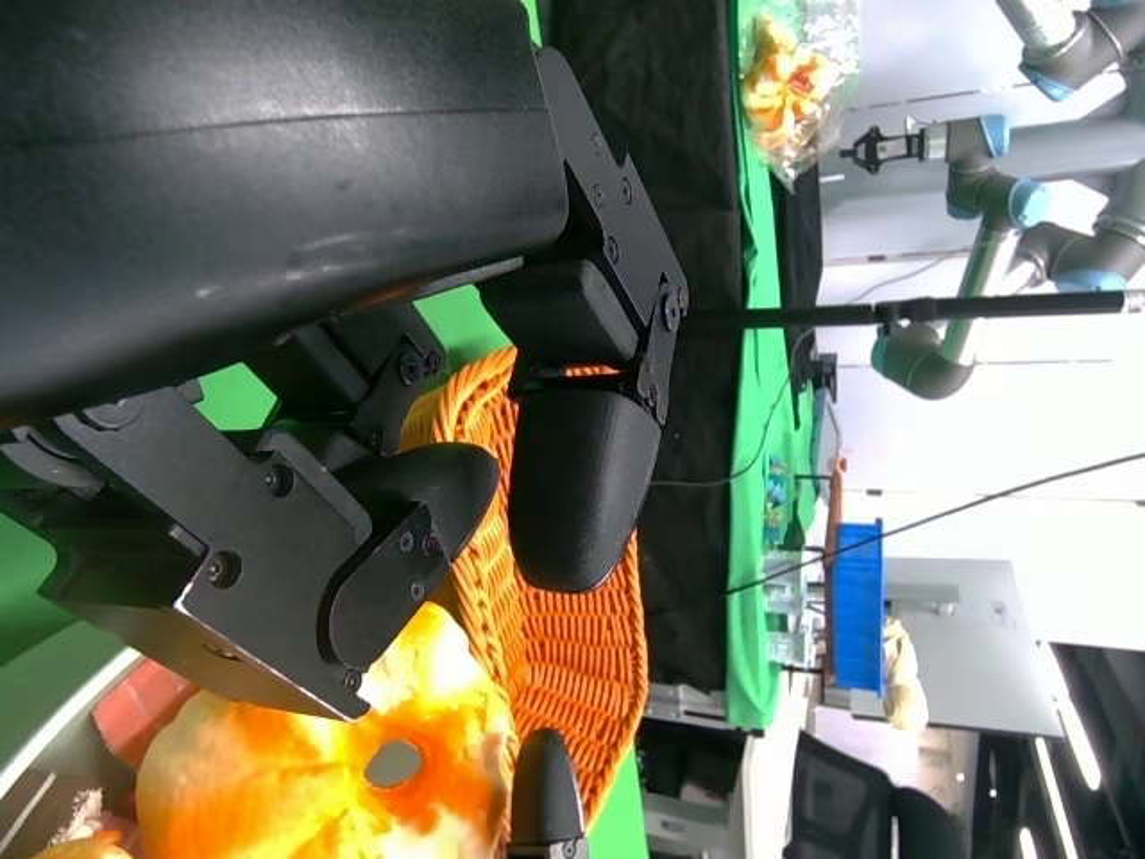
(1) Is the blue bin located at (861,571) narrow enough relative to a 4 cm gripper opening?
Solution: no
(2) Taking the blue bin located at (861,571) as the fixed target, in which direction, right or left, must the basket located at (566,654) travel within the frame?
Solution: right
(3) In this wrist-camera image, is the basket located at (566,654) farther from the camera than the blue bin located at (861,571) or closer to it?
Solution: closer
